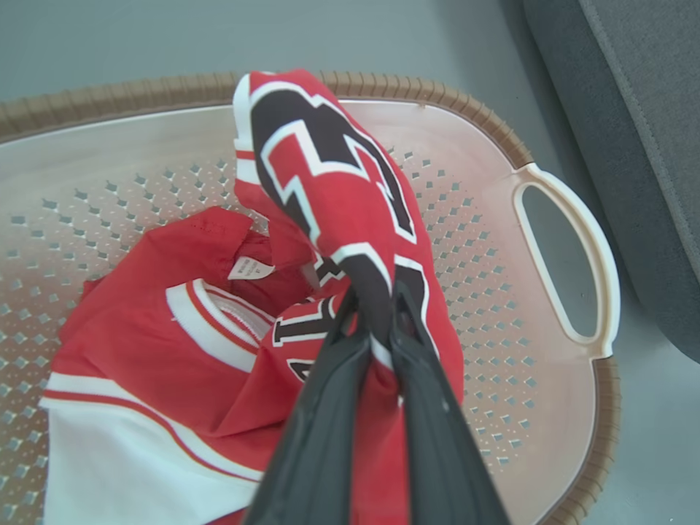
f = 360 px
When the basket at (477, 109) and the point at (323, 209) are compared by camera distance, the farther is the basket at (477, 109).
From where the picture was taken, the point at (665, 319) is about 12.4 inches away.
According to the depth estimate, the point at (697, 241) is 10.6 inches from the camera.
